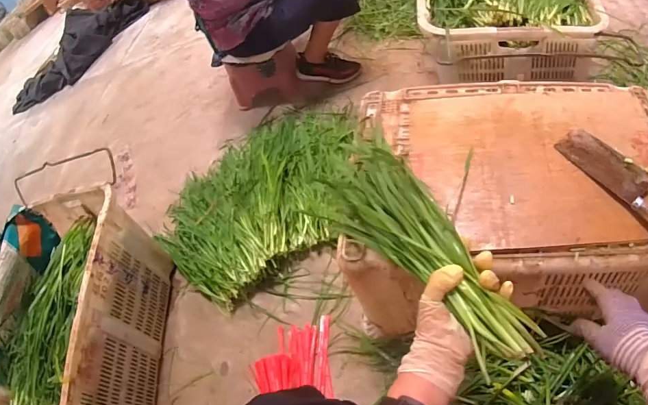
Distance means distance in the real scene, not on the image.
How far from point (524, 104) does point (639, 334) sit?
18.30 inches

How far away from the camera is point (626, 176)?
0.538m

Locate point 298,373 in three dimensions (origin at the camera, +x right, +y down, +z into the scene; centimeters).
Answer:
(-7.0, 39.6, 93.1)

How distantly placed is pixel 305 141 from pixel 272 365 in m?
0.675

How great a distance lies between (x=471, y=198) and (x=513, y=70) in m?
0.538

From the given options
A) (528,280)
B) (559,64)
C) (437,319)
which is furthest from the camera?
(559,64)

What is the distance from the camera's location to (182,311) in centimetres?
115.3

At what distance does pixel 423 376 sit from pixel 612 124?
1.811ft

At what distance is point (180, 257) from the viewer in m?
1.205

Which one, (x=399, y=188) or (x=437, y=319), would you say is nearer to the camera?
(x=437, y=319)

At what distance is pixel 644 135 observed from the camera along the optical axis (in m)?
0.581

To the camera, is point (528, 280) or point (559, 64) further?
point (559, 64)

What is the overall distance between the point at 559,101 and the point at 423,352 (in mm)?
520

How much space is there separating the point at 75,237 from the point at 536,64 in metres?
1.312

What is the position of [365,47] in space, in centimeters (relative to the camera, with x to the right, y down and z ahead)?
(13.8, -57.4, 149.0)

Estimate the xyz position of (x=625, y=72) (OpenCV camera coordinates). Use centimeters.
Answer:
(99.9, -47.2, 111.8)

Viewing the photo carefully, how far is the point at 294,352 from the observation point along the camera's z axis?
0.951m

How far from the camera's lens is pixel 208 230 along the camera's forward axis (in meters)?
1.160

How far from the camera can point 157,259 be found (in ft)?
3.769

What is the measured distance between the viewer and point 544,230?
21.62 inches

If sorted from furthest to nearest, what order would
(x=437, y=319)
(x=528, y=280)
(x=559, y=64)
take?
(x=559, y=64) → (x=528, y=280) → (x=437, y=319)

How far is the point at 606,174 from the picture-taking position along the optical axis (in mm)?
552
